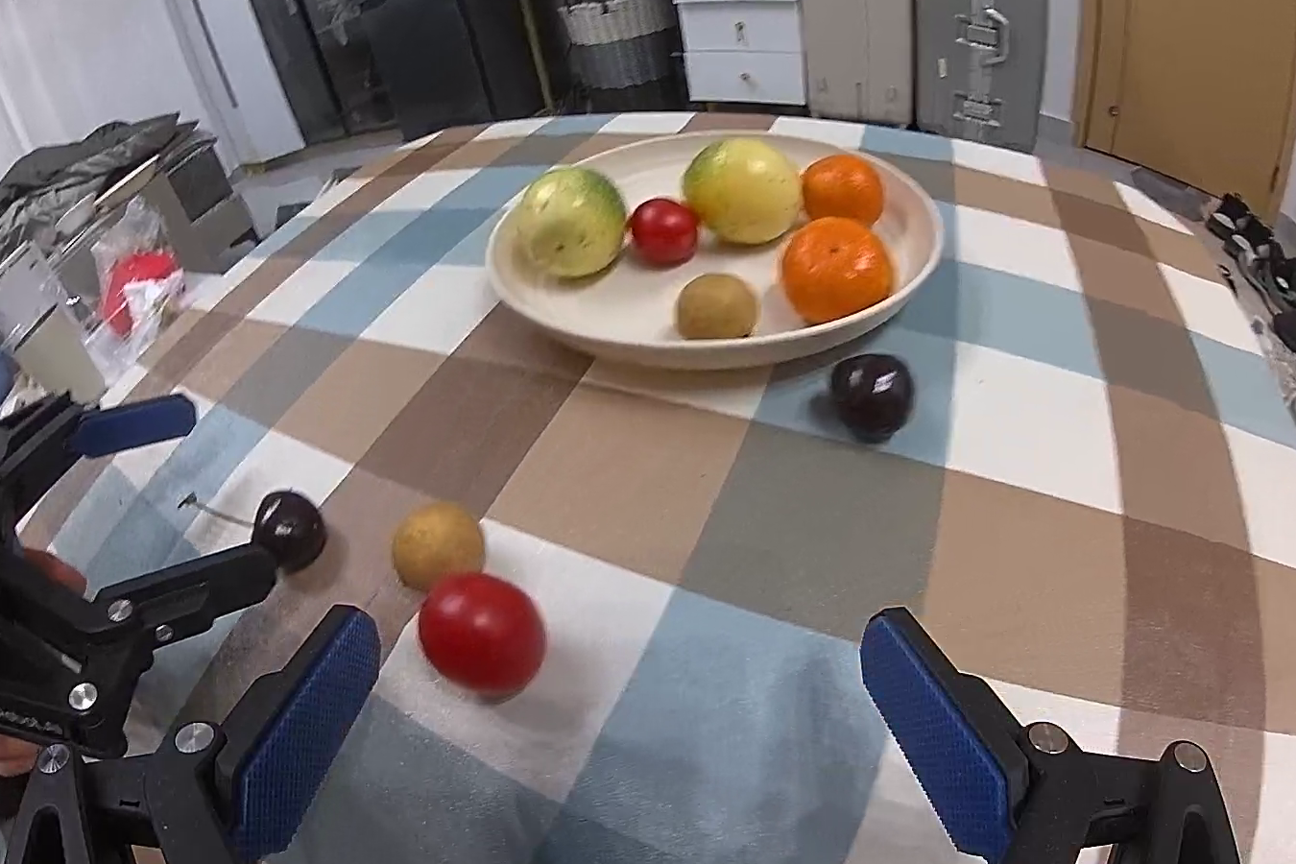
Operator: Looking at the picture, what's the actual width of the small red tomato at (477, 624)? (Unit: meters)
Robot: Just about 0.031 meters.
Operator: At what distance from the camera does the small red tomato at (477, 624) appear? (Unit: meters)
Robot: Estimated at 0.122 meters.
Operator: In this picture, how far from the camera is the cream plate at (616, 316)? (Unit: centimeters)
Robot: I'd say 23.2 centimeters.
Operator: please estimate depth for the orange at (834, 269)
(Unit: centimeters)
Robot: Somewhere near 18.4 centimeters.
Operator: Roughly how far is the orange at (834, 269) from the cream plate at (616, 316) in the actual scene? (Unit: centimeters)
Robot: About 8.8 centimeters.
